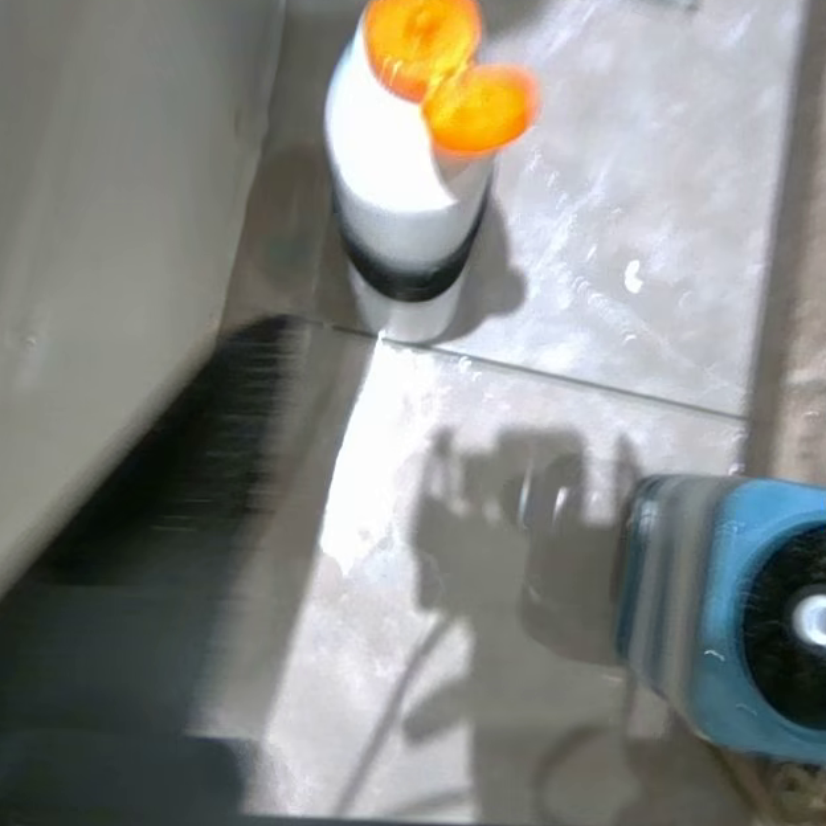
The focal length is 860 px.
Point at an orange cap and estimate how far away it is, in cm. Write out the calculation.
Position in the image: (478, 106)
Edges: (464, 70), (502, 146)
Span in pixels = sqrt((502 - 464)**2 + (146 - 70)**2) = 85 px
True span ~ 2.3 cm
Distance = focal length * true span / span in pixels = 860 * 2.3 / 85 = 23.3 cm
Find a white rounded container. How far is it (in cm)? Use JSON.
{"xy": [425, 110], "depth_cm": 23.4}
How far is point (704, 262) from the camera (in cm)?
51.4
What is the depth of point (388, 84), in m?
0.24
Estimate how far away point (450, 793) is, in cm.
47.7
